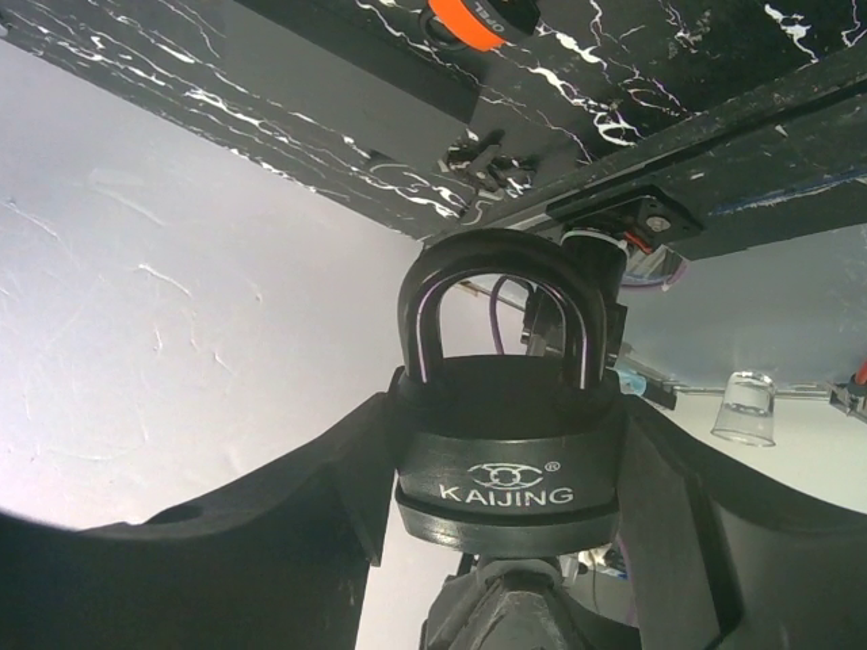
On screen, must the black padlock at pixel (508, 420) move down or up to reach the shackle? up
Estimate the width of the black padlock: is it above 36mm? Write 1 for yes and 0 for no. 1
